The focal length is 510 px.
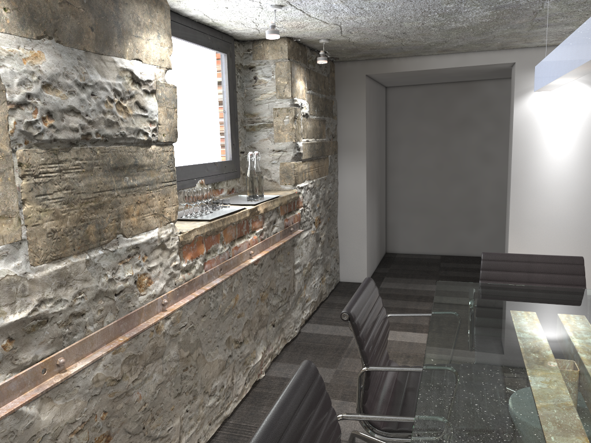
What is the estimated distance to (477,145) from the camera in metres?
5.86

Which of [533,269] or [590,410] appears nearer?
[590,410]

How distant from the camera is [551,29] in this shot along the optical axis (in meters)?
3.58

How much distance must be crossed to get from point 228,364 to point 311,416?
1.44 metres

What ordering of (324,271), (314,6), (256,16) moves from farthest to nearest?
(324,271) → (256,16) → (314,6)

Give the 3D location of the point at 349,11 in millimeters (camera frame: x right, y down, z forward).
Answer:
(307, -1194, 2912)

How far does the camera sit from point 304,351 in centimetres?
351

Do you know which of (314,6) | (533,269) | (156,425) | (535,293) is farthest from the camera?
(314,6)

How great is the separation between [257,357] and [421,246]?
370 cm

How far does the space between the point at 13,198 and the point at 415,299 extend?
375 cm

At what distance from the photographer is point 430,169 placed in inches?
239

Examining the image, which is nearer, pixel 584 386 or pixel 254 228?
pixel 584 386

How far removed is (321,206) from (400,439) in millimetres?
2769

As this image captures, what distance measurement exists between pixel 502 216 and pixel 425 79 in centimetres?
183

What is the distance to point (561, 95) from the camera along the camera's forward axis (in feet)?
14.2

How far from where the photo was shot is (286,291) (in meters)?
3.54

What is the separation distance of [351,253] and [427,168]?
1690 millimetres

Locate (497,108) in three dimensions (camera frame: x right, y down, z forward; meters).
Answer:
(2.26, -1.26, 5.73)

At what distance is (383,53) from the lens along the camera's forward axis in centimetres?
445

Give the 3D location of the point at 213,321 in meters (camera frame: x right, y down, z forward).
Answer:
(-0.40, 0.49, 2.50)

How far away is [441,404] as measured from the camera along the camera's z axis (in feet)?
4.66

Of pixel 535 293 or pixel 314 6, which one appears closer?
pixel 535 293

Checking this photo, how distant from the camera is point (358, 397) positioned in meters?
1.80
